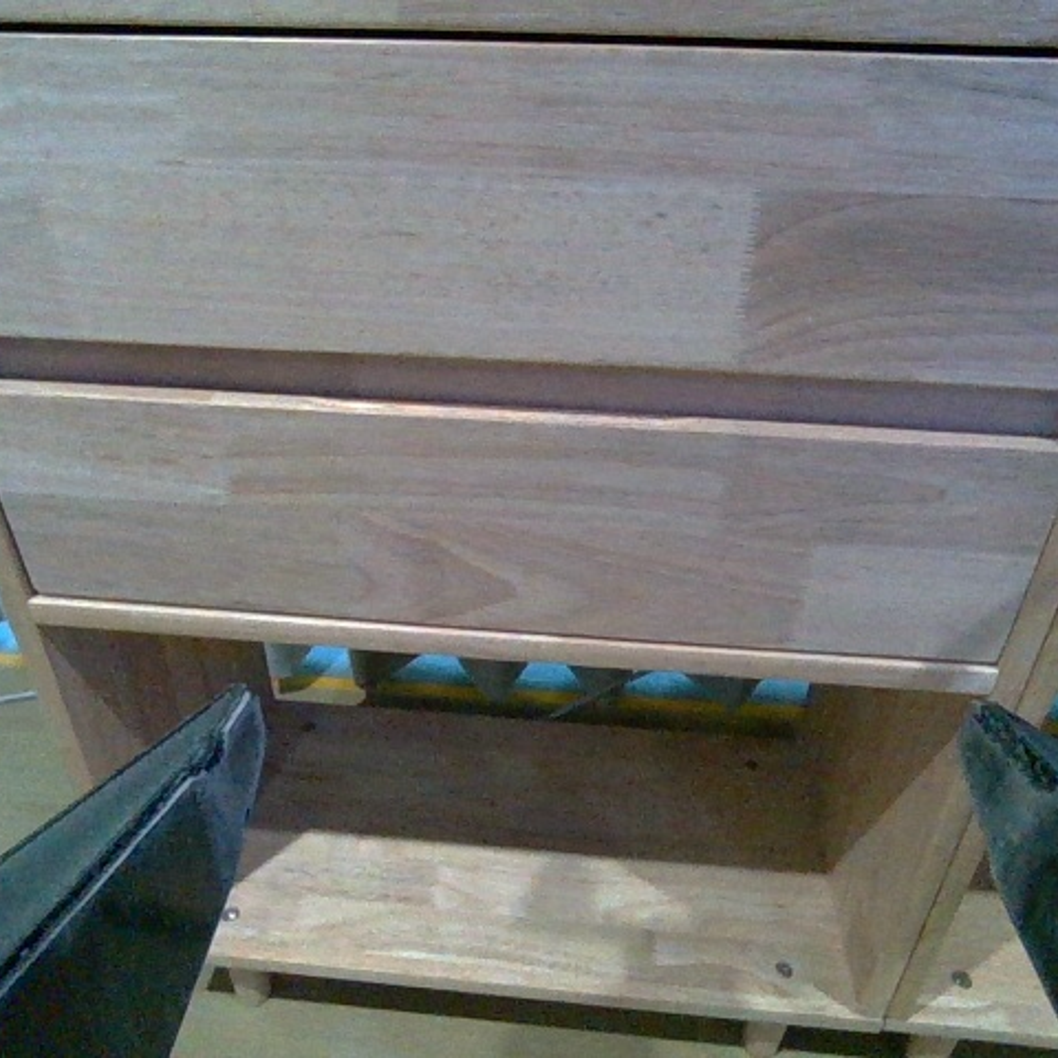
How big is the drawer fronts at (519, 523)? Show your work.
Physical span: about 53.7 cm
Endpoints: (1, 492), (1038, 554)
Apparent span = sqrt((1038 - 1)^2 + (554 - 492)^2) = 1039 px
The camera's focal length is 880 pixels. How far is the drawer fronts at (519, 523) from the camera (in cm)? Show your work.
Depth = focal length * physical span / apparent span = 880 * 53.7 / 1039 = 45.5 cm
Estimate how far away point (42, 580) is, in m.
0.504
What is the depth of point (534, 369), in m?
0.405
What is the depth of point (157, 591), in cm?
49.9
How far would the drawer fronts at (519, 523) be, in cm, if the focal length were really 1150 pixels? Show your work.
Depth = focal length * physical span / apparent span = 1150 * 53.7 / 1039 = 59.4 cm
